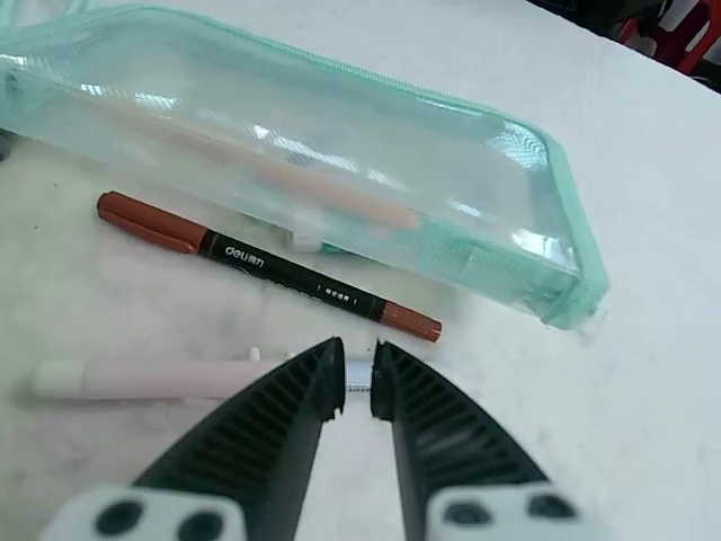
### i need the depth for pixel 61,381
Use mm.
Roughly 163 millimeters.

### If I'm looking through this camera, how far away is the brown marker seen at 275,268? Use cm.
Somewhere near 20.1 centimeters.

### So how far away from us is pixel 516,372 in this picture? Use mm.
Approximately 225 millimeters.

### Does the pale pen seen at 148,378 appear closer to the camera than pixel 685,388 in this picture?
Yes

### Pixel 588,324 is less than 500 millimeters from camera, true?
Yes

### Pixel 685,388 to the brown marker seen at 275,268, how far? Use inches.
It's about 8.0 inches.

